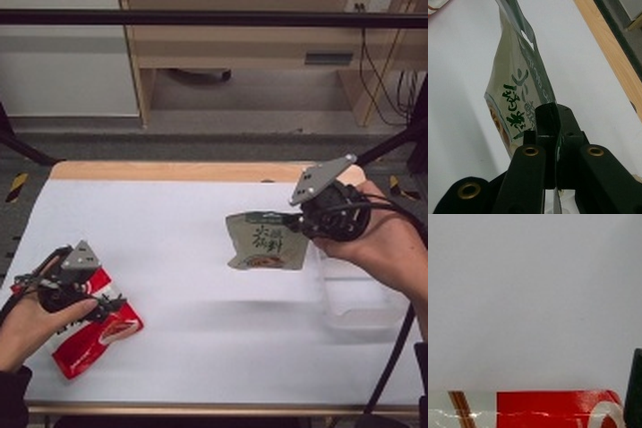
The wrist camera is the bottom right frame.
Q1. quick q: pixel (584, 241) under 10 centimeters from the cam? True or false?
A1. False

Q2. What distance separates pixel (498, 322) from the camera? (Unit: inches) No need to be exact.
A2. 8 inches

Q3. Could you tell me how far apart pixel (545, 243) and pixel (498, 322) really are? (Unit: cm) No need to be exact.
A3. 6 centimeters

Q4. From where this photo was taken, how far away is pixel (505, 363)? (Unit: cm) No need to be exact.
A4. 18 centimeters

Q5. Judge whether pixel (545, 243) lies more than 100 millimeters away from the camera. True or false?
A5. True

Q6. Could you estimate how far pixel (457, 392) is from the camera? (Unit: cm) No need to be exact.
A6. 16 centimeters

